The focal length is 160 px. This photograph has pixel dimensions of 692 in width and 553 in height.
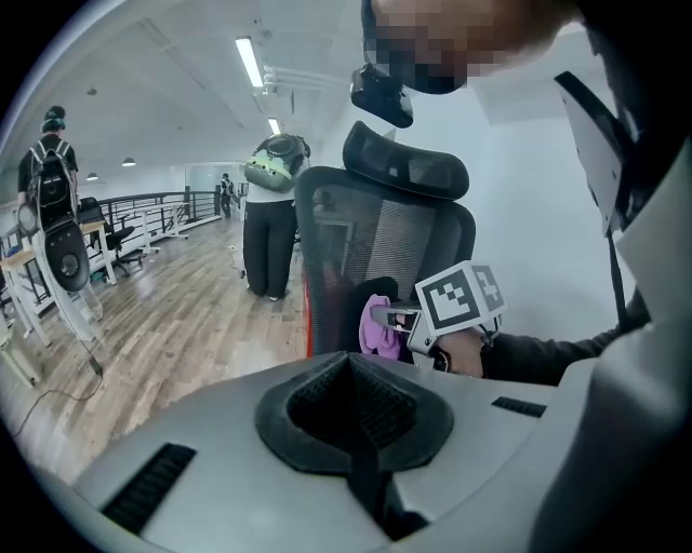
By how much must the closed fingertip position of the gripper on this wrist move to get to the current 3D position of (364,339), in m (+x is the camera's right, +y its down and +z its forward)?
(0.028, 0.071, 0.185)

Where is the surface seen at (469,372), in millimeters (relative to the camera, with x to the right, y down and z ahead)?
(156, 124, 158)

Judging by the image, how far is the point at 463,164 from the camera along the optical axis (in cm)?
34.6

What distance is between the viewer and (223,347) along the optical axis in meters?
0.973

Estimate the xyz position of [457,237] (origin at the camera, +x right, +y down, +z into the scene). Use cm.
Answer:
(35.1, -11.7, 44.7)

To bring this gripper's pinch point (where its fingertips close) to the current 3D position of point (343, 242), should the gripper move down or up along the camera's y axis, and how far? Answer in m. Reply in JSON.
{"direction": "up", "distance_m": 0.123}

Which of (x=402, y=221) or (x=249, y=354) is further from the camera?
(x=249, y=354)

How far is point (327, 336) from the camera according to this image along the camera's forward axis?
0.350m

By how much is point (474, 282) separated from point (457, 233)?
16.06 inches

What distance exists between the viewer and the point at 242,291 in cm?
163.0

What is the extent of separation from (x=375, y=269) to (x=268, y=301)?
146.0 cm

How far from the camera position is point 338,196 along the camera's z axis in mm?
336

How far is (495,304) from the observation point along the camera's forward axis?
12.6 cm

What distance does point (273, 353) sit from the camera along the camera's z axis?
1.036m

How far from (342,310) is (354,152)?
35.5cm

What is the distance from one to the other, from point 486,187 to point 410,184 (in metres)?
0.337

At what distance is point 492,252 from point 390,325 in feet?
1.683

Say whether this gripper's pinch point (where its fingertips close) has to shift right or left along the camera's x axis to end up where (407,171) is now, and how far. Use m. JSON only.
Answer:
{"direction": "right", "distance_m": 0.149}

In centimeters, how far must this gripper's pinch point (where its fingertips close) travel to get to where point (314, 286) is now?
23.4

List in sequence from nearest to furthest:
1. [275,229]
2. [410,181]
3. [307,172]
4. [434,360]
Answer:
1. [434,360]
2. [307,172]
3. [410,181]
4. [275,229]

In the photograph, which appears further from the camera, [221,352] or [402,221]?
[221,352]

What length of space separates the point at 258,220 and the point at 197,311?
104.9cm

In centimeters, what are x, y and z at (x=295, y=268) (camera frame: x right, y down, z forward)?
(-71.5, -8.4, 225.0)

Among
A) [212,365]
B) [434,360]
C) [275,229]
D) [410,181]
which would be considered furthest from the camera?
[275,229]

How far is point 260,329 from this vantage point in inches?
47.36

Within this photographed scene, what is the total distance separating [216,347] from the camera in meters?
0.957

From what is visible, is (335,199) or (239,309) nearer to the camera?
(335,199)
